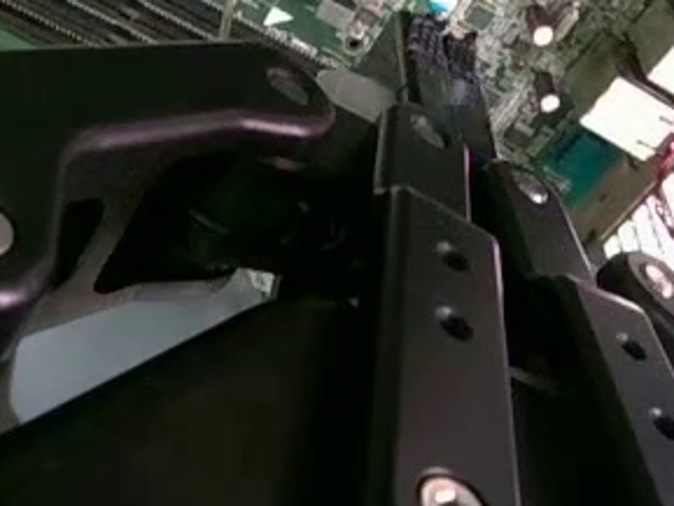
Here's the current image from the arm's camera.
<question>Could you work out the distance between pixel (271, 248) and pixel (628, 329) in centimetres?</question>
<answer>4</answer>
<question>What depth would a depth sensor at the camera report for pixel (465, 120) in centimetres?</question>
<answer>14</answer>
<question>Depth to pixel (588, 29), please. Answer in centimetres.</question>
<answer>26</answer>
